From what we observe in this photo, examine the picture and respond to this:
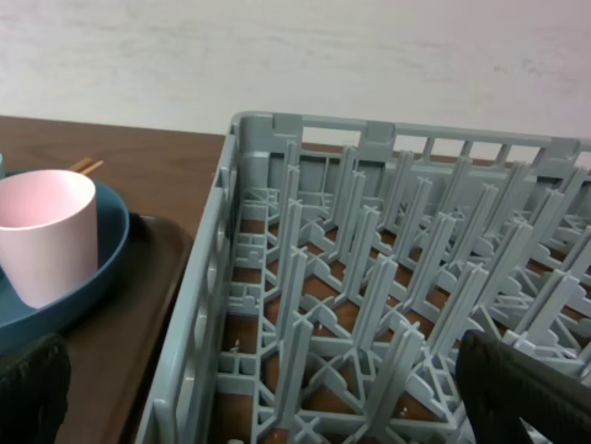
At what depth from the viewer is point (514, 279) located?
37.2cm

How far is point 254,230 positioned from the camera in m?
0.392

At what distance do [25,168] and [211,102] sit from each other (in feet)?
0.853

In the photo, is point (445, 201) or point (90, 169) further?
point (445, 201)

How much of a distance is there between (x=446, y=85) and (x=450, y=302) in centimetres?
39.8

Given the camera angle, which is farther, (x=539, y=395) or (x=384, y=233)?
(x=384, y=233)

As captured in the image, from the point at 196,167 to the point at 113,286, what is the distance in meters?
0.228

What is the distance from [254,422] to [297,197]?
0.251m

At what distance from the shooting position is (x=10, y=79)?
0.542 meters

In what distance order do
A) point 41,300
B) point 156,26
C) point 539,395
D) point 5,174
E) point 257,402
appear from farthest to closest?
1. point 156,26
2. point 5,174
3. point 41,300
4. point 257,402
5. point 539,395

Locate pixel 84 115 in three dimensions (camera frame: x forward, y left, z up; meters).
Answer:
(0.575, 0.321, 0.162)

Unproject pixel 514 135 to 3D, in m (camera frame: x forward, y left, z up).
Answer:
(0.415, -0.213, 0.085)

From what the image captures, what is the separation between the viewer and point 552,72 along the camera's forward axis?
0.556m

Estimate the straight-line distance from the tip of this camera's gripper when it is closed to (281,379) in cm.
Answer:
12.8

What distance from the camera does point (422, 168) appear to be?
0.428m

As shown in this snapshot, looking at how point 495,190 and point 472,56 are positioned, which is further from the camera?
point 472,56

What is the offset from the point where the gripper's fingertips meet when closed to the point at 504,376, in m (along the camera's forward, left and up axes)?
(-0.012, -0.051, 0.004)

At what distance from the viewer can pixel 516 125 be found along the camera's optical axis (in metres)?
0.596

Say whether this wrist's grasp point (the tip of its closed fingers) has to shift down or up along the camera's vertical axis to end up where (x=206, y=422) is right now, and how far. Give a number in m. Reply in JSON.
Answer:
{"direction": "down", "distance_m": 0.076}

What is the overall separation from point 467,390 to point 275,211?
32.1 cm

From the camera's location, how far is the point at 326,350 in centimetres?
27.7

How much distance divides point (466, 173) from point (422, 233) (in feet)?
0.269

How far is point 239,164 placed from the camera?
15.51 inches

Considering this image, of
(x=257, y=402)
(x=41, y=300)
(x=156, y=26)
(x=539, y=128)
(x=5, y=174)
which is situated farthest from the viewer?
(x=539, y=128)

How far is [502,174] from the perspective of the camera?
1.415ft

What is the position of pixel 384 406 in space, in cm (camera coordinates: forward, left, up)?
(22.4, -4.8, -10.1)

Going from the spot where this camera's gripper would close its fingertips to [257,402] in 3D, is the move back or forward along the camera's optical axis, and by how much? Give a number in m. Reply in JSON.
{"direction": "forward", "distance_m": 0.140}
